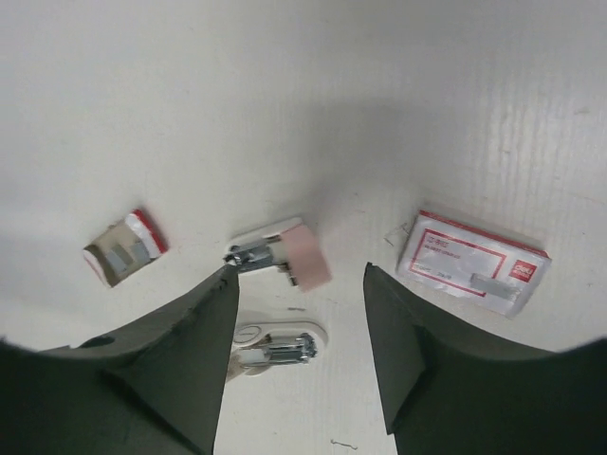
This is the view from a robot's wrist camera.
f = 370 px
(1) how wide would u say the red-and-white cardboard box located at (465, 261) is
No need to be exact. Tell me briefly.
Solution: My estimate is 4 cm.
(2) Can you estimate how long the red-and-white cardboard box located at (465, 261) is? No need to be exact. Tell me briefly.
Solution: Around 7 cm, longest side.
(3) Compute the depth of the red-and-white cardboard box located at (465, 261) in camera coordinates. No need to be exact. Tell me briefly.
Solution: It's about 19 cm away.
